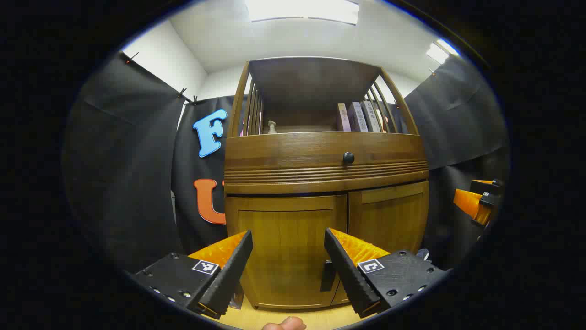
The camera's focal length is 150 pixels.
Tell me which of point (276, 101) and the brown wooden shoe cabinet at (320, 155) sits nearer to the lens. brown wooden shoe cabinet at (320, 155)
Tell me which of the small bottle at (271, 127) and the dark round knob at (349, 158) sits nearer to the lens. dark round knob
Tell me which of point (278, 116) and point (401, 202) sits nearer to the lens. point (401, 202)
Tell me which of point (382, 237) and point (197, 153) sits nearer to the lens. point (382, 237)
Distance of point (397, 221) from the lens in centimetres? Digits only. 29.3
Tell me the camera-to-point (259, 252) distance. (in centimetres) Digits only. 28.0
